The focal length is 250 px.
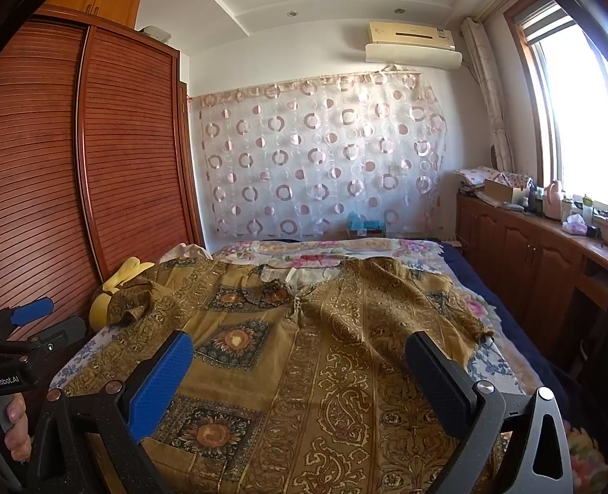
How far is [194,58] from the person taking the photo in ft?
5.71

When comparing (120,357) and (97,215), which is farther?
(97,215)

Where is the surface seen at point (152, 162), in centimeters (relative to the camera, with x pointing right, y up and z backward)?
(-69.6, 39.9, -97.6)

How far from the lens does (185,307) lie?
365 mm

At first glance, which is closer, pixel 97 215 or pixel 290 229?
pixel 97 215

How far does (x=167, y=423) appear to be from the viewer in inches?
6.89

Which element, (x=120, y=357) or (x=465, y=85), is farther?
(x=465, y=85)

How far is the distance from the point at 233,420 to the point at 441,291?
1.162ft

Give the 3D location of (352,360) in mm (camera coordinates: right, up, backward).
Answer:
(54, -124, -256)

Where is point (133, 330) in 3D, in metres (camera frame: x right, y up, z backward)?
(-0.247, -0.118, -0.292)

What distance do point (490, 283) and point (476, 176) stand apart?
2.628 feet

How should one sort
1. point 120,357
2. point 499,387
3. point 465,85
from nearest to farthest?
1. point 499,387
2. point 120,357
3. point 465,85

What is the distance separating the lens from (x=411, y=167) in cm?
184.1

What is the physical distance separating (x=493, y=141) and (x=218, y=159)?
2.32 metres

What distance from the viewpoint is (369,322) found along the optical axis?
0.32 m

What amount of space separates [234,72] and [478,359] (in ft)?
7.91

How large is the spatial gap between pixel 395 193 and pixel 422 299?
5.745ft

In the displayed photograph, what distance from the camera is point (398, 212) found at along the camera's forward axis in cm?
197.0

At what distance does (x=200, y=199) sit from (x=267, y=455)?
88.58 inches

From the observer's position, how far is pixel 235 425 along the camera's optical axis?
182 mm

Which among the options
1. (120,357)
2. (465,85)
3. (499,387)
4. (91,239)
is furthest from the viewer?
(465,85)

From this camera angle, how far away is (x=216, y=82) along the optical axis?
5.952 feet

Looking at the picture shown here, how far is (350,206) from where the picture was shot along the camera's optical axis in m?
2.04
